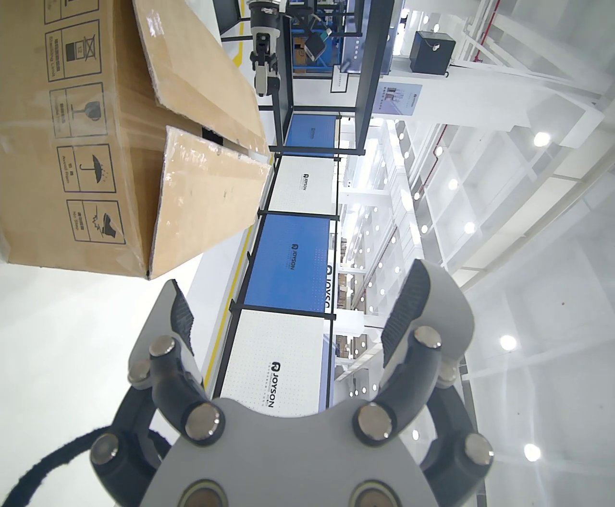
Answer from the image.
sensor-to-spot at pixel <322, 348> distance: 7.8 ft
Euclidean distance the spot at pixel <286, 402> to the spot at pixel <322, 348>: 1.9 ft
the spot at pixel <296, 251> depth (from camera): 9.7 ft
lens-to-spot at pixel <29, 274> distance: 0.8 ft
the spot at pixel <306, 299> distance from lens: 8.7 ft
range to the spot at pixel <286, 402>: 7.0 ft
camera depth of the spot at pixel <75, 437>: 1.0 ft
